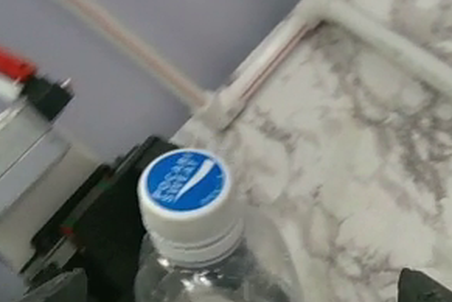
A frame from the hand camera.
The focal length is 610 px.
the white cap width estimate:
30 mm
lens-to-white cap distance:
185 mm
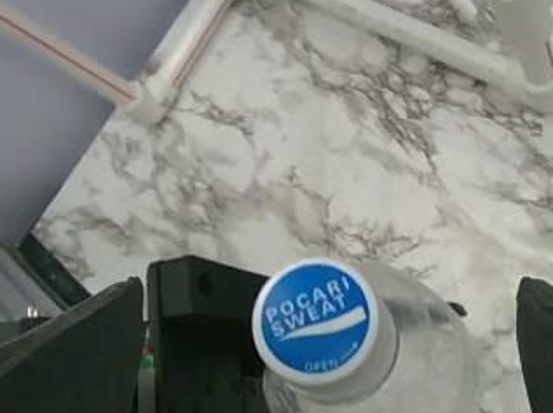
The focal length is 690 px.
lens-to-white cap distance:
152 mm
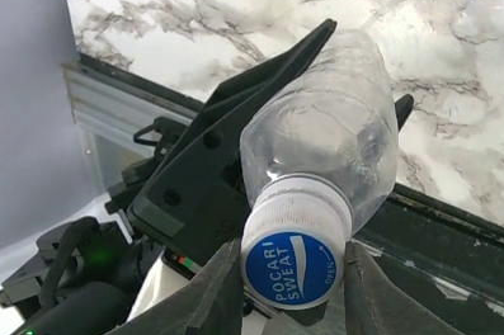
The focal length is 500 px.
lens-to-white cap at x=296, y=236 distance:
128 mm
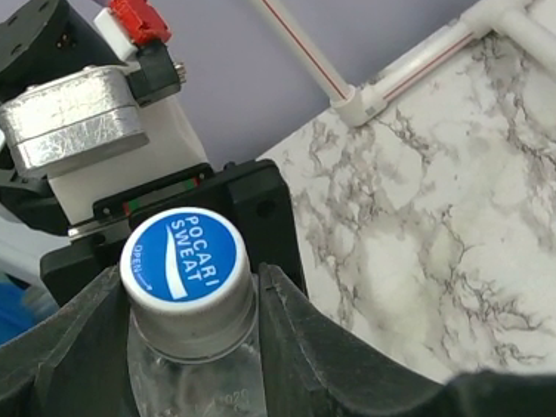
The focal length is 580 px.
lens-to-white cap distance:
129 mm
